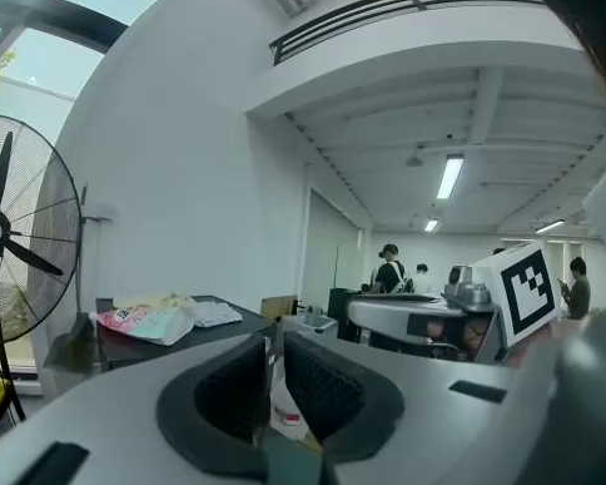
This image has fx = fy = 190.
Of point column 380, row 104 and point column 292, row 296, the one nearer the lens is point column 380, row 104.
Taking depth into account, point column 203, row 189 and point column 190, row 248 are forty-one centimetres apart.
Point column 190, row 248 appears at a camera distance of one hundred eight centimetres.
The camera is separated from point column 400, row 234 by four hundred ninety-seven centimetres.
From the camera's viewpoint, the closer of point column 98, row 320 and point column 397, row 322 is point column 397, row 322.
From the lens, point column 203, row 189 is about one hundred thirteen centimetres away.
